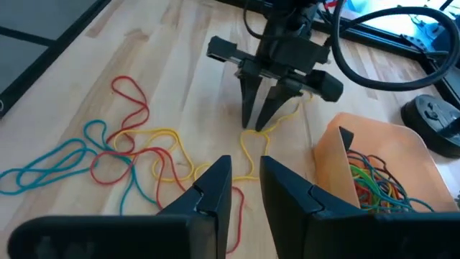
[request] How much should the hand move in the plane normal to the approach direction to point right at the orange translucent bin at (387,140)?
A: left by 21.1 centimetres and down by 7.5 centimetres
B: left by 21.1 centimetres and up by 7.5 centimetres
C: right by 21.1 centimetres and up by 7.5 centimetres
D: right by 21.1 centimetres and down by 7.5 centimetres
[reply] D: right by 21.1 centimetres and down by 7.5 centimetres
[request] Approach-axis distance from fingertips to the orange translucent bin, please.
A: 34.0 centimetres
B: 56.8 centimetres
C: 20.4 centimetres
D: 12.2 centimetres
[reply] C: 20.4 centimetres
